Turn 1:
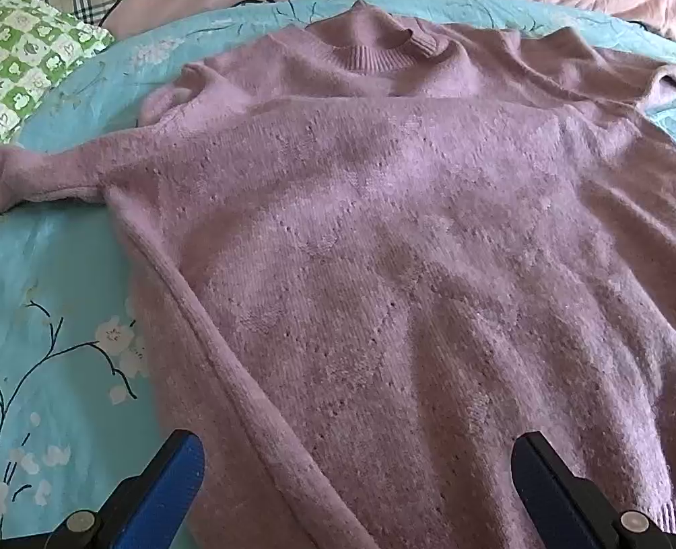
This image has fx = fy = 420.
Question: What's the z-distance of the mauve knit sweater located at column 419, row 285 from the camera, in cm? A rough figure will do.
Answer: 22

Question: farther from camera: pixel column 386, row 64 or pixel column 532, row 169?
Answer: pixel column 386, row 64

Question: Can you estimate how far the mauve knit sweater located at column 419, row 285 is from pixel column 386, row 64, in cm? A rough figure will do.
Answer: 29

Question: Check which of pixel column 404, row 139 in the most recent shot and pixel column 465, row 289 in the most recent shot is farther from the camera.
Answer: pixel column 404, row 139 in the most recent shot

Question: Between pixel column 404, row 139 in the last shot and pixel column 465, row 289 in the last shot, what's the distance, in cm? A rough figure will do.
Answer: 13

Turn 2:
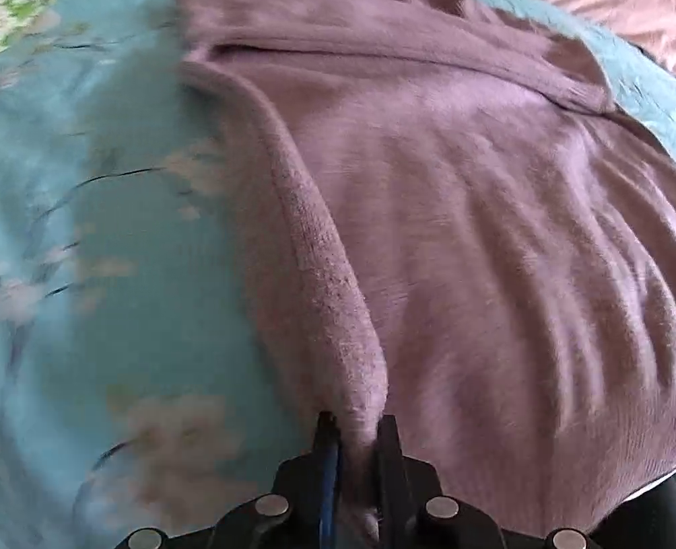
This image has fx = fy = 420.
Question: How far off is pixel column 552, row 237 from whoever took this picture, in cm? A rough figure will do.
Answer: 23

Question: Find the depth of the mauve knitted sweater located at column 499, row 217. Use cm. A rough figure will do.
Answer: 23

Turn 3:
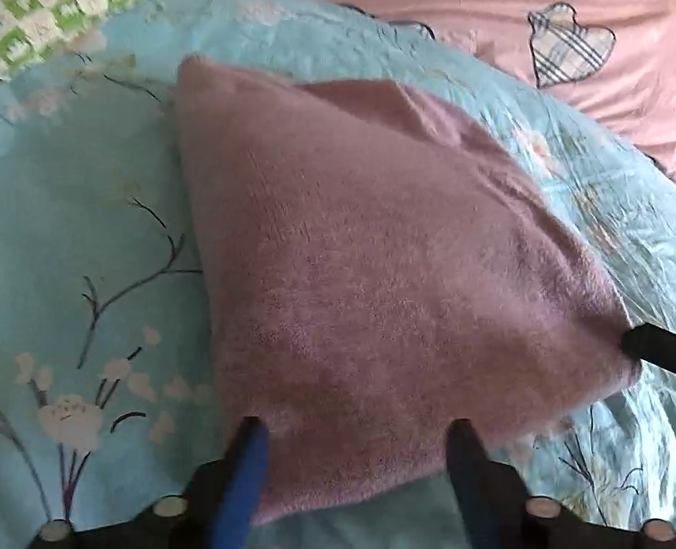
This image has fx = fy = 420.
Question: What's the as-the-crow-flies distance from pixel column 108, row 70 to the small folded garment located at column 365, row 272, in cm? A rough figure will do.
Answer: 35

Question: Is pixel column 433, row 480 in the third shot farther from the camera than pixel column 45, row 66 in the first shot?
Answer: No

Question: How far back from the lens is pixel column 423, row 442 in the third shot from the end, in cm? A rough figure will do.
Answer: 16

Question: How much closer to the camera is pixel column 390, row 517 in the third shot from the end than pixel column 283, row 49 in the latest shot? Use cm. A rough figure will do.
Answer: 29

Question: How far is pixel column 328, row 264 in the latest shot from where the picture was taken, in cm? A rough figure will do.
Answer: 16

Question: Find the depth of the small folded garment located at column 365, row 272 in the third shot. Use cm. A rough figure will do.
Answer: 16

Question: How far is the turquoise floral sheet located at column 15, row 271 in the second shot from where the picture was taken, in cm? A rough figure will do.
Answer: 15

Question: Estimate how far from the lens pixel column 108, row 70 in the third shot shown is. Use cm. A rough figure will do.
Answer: 33

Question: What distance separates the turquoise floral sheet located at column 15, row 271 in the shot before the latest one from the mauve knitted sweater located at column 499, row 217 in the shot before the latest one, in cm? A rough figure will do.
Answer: 25

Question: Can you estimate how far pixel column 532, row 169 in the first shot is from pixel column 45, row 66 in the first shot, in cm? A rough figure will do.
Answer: 62

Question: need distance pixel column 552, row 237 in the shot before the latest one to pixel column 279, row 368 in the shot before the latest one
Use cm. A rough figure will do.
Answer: 18

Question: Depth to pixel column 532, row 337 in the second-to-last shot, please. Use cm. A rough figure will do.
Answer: 18

